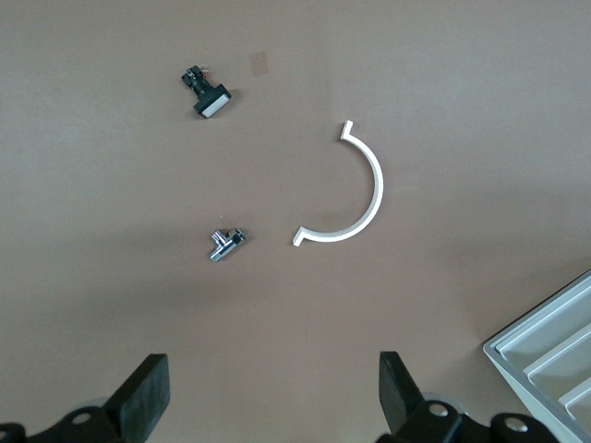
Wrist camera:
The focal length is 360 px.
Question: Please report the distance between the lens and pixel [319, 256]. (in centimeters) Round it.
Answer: Roughly 55 cm from the viewpoint.

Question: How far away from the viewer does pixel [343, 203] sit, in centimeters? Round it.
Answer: Looks like 54 cm.

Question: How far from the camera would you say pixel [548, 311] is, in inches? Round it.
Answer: Roughly 22 in.

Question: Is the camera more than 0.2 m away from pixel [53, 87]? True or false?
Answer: True

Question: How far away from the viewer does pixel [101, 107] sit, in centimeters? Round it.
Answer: Around 50 cm.

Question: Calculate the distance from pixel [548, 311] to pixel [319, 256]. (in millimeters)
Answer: About 374 mm, straight-line.

